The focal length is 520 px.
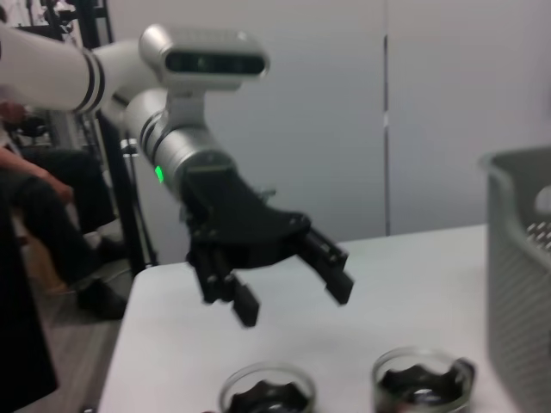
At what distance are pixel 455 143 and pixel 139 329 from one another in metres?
0.55

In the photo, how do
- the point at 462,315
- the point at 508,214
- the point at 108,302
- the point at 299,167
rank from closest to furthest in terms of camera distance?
1. the point at 508,214
2. the point at 462,315
3. the point at 299,167
4. the point at 108,302

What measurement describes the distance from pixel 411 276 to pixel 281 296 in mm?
163

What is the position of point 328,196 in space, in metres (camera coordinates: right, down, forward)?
(0.079, -0.021, 0.868)

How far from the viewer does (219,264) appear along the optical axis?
389 millimetres

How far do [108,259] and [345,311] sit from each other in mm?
2020

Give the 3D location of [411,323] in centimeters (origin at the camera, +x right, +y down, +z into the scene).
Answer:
(13.8, 12.1, 55.3)

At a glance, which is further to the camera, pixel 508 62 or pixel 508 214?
pixel 508 62

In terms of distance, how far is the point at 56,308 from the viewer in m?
2.10

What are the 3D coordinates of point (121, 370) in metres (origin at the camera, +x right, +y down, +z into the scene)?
(-0.159, 0.161, 0.525)

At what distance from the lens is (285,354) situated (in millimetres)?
524

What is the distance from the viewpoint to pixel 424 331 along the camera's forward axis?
0.54 meters

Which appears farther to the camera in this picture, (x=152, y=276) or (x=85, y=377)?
(x=85, y=377)

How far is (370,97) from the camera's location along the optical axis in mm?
803

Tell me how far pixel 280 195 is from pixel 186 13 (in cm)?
31.5

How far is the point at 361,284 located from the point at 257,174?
0.30 metres

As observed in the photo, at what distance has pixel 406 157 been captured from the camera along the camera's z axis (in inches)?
32.94

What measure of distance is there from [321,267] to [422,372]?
12.5 cm

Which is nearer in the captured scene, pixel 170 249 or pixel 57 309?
pixel 170 249

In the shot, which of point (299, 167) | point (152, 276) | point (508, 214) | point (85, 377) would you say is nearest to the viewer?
point (508, 214)

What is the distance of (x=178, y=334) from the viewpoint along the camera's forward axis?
577 mm

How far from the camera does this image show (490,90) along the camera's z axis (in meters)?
0.79

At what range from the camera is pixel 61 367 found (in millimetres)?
1736
